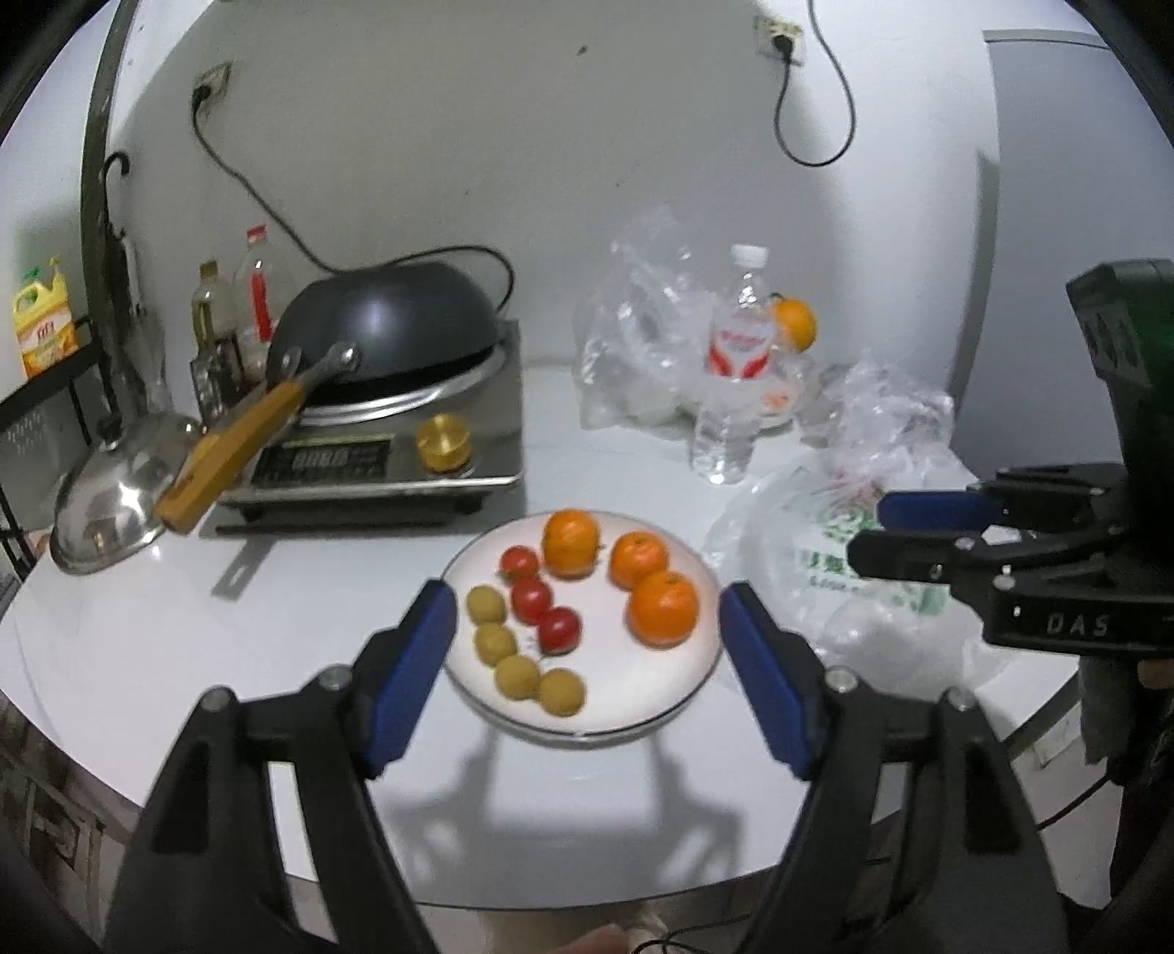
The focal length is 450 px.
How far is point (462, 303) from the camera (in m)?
0.47
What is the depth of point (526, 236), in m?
0.61
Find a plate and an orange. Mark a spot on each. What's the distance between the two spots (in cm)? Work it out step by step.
Plate: at (637, 687), depth ≈ 23.4 cm
Orange: at (662, 604), depth ≈ 24.6 cm
Difference in the image plane ≈ 4.9 cm
Depth difference = 24.6 − 23.4 = 1.2 cm
Distance = √(difference in the image plane² + depth difference²) = √(4.9² + 1.2²) = 5.0 cm
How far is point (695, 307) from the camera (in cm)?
41.1
